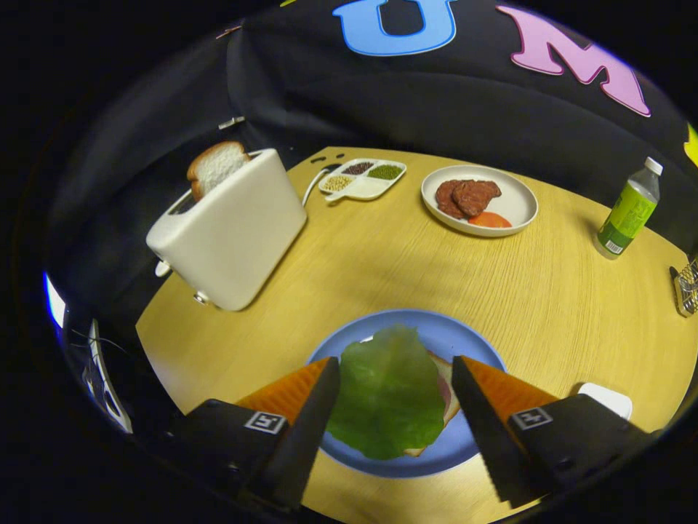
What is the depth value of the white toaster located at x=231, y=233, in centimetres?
26.1
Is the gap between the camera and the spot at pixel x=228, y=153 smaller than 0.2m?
No
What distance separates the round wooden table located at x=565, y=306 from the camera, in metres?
0.202
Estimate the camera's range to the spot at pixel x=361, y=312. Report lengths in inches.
10.8
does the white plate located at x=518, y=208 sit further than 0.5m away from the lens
No
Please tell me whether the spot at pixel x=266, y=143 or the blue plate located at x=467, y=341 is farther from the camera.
spot at pixel x=266, y=143
